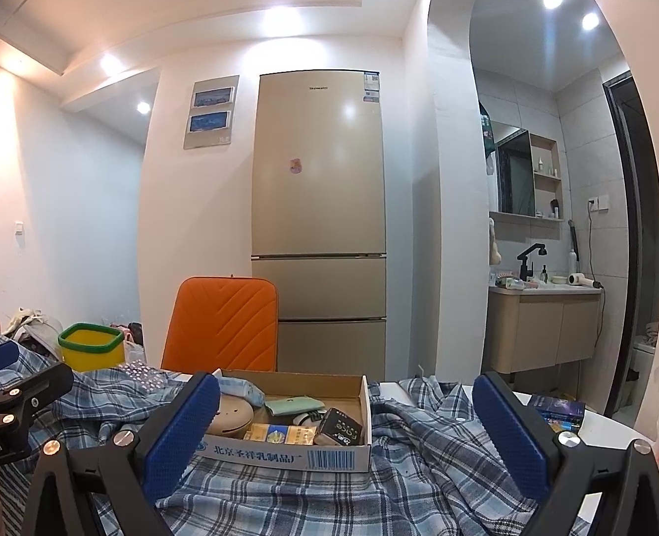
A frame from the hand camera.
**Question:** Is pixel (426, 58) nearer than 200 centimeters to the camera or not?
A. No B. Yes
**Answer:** B.

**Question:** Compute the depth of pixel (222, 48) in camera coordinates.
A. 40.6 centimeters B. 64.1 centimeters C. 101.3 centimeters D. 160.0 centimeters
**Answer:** D.

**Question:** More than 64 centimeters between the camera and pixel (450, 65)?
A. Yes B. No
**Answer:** A.

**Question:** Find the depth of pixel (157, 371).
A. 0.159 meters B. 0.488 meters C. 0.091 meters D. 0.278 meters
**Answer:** B.

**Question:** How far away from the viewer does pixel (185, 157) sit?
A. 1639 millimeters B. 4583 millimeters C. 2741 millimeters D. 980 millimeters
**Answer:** A.

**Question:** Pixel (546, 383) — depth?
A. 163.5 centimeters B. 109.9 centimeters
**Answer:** A.

